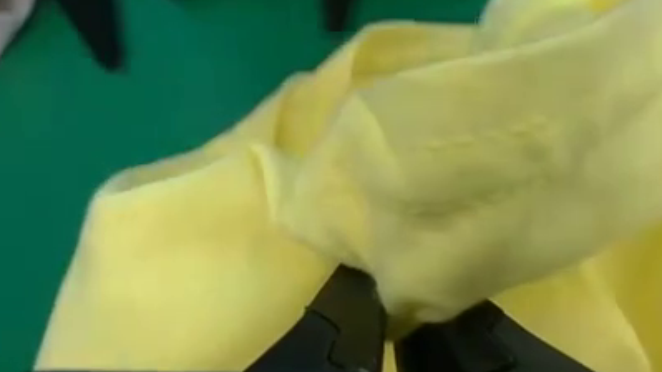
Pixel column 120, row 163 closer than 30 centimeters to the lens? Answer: Yes
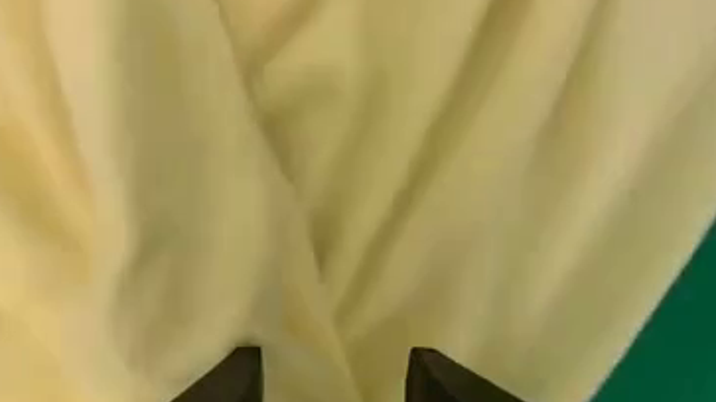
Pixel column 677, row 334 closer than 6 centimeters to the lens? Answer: No
